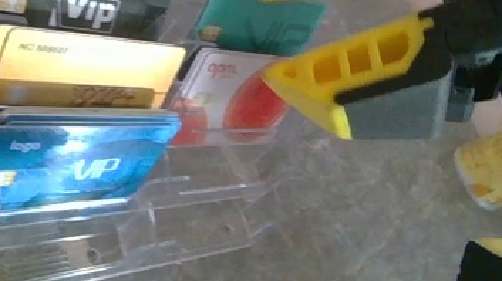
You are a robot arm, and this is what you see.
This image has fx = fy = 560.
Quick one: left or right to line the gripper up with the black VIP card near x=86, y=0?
Left
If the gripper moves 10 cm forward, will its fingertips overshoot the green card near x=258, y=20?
No
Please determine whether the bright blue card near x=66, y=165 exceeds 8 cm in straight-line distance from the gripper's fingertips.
Yes
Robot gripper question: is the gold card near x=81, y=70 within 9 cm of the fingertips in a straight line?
No
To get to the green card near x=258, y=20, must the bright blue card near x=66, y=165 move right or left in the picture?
Right
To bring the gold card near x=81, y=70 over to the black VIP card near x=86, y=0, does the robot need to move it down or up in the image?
Up
